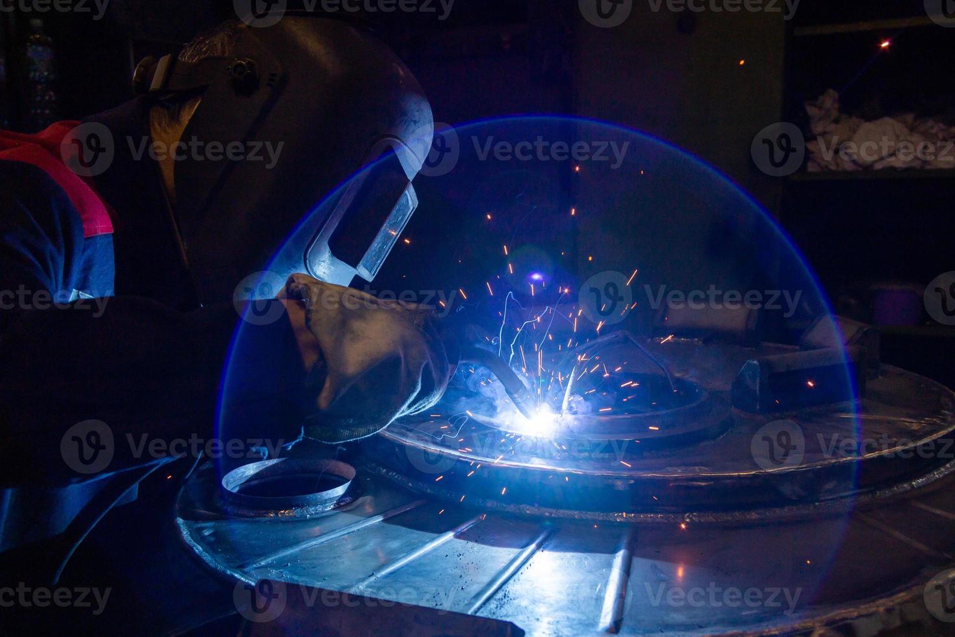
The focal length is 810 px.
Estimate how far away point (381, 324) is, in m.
0.702
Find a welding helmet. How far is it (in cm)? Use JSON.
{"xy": [294, 152], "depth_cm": 86.6}
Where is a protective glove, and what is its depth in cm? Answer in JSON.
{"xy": [368, 360], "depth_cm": 68.3}
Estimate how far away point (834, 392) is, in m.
1.021
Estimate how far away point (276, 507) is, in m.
0.812
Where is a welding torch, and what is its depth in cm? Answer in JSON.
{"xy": [490, 363], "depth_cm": 81.2}
